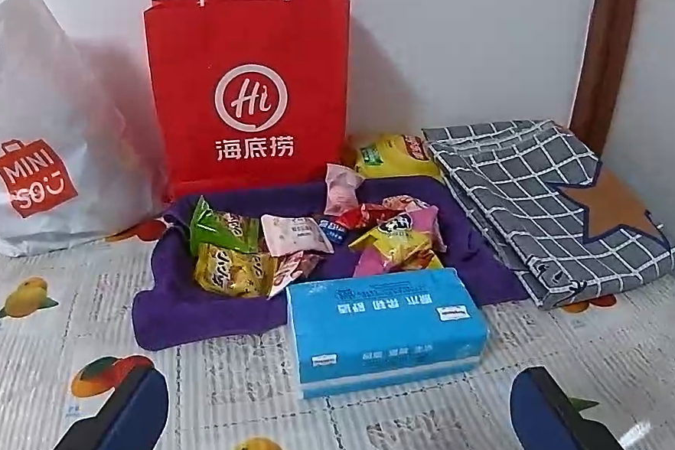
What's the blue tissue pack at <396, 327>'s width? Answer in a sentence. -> The blue tissue pack at <396, 327> has a width of 93 mm.
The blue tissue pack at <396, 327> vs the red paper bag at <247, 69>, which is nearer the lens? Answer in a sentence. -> Measured from the camera, the closer of the blue tissue pack at <396, 327> and the red paper bag at <247, 69> is the blue tissue pack.
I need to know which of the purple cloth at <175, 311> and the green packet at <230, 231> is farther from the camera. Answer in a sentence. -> Of the purple cloth at <175, 311> and the green packet at <230, 231>, the one sitting further away is the green packet.
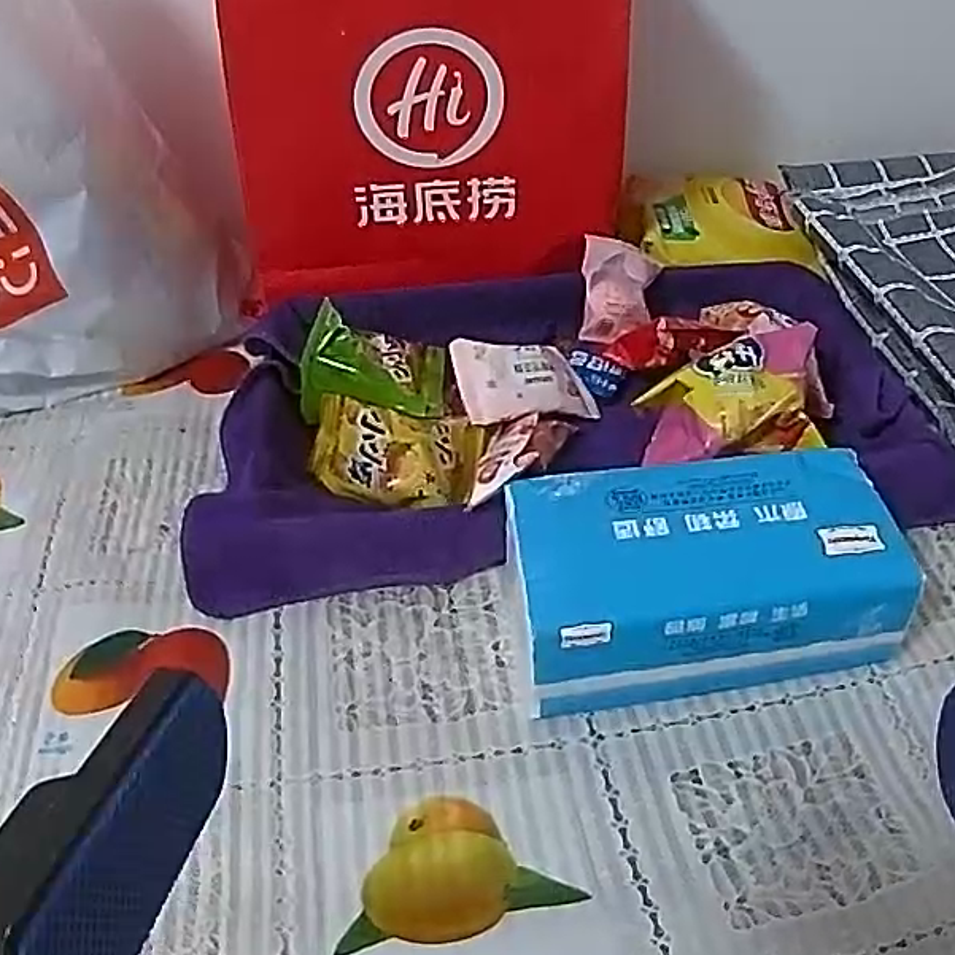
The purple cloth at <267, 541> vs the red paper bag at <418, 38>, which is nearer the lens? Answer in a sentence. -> Measured from the camera, the closer of the purple cloth at <267, 541> and the red paper bag at <418, 38> is the purple cloth.
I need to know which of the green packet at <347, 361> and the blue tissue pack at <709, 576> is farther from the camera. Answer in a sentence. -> Of the green packet at <347, 361> and the blue tissue pack at <709, 576>, the one sitting further away is the green packet.
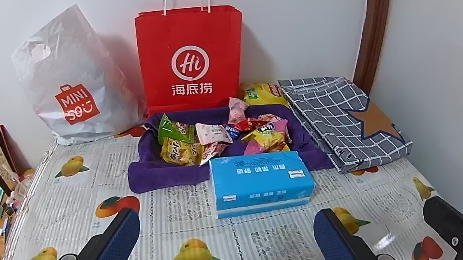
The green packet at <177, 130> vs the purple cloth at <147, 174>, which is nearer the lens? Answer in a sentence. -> Measured from the camera, the closer of the green packet at <177, 130> and the purple cloth at <147, 174> is the purple cloth.
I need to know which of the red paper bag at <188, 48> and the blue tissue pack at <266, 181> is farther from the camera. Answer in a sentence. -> Of the red paper bag at <188, 48> and the blue tissue pack at <266, 181>, the one sitting further away is the red paper bag.
